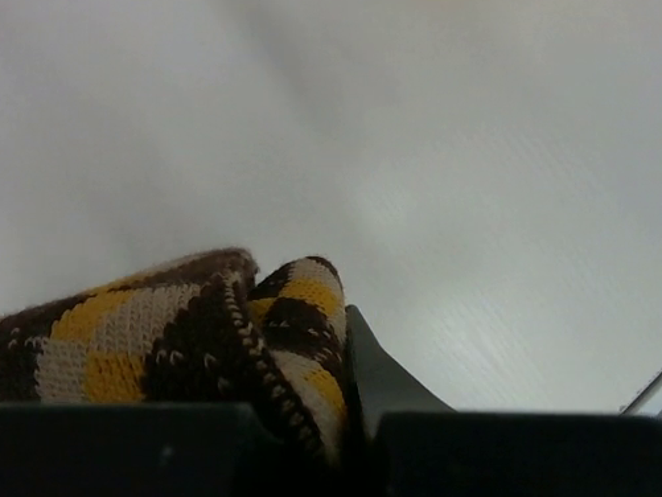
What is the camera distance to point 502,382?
25.1 centimetres

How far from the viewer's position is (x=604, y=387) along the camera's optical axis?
0.259m

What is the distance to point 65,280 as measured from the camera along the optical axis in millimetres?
226

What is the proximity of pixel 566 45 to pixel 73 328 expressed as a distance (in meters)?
0.301

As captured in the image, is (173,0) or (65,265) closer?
(65,265)

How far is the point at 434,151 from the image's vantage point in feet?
0.882

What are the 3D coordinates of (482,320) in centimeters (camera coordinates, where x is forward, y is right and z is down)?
(25.5, 7.6, 3.6)

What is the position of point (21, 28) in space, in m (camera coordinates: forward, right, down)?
(0.245, -0.144, -0.103)

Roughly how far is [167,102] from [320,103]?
7.4 centimetres

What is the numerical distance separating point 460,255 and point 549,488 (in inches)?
9.27

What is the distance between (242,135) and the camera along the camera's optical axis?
25.3 cm

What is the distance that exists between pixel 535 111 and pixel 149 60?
0.204 m

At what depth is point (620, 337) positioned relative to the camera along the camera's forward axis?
0.266m

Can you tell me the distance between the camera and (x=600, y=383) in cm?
26.0

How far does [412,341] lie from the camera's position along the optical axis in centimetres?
24.7

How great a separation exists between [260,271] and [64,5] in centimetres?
15.9

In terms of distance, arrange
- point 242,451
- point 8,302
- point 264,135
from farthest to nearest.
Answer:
point 264,135 > point 8,302 > point 242,451

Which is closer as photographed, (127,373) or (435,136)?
(127,373)

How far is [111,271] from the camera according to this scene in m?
0.230

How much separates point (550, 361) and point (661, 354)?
0.218 feet

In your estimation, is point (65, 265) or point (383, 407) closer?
point (383, 407)

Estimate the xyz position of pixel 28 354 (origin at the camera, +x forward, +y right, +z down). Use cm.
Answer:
(10.3, -6.0, 2.1)

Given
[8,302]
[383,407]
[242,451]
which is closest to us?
[242,451]
